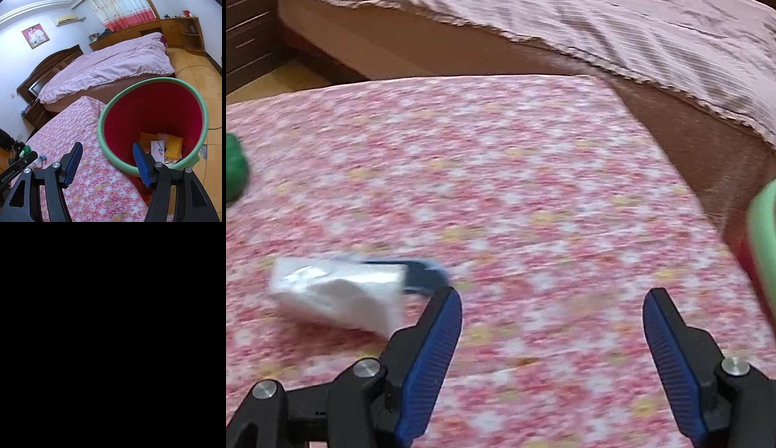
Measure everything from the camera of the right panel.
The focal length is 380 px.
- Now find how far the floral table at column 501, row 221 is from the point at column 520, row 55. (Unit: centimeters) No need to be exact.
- 62 cm
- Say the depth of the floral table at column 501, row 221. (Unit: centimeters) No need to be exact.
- 24 cm
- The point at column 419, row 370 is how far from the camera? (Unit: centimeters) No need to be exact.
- 8 cm
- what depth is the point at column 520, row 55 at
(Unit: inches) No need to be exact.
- 29 in
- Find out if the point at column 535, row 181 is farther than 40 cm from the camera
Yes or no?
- No
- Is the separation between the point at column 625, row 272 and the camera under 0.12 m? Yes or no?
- No
